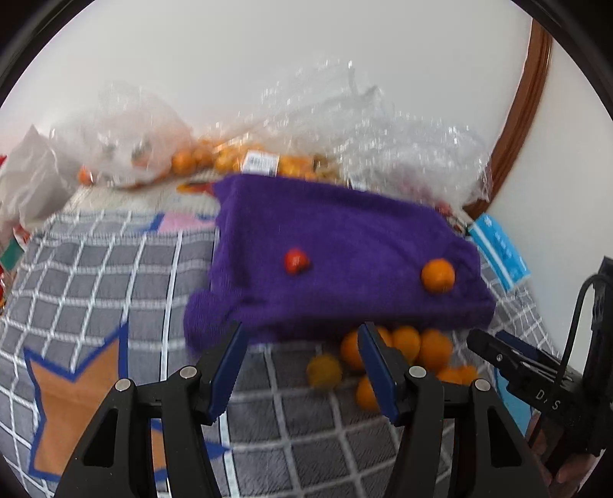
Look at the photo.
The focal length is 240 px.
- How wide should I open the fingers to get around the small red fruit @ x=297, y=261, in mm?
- 22 millimeters
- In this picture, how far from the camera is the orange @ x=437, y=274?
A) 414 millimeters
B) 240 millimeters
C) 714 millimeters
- B
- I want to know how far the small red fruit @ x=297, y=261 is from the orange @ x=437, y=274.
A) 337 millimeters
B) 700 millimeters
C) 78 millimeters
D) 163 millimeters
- D
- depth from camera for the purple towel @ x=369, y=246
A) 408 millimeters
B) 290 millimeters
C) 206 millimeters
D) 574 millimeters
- B
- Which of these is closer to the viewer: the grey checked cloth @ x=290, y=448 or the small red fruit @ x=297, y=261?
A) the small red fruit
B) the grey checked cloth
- B
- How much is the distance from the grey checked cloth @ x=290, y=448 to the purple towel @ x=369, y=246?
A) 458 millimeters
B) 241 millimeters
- B
